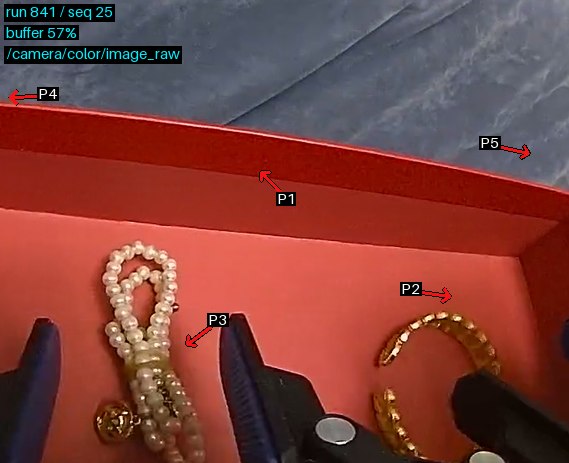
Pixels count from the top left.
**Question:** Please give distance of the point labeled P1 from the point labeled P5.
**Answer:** 74.8 cm

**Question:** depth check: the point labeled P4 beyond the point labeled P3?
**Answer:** yes

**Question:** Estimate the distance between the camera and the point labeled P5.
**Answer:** 77.9 cm

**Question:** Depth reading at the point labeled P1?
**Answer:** 16.2 cm

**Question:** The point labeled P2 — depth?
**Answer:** 20.7 cm

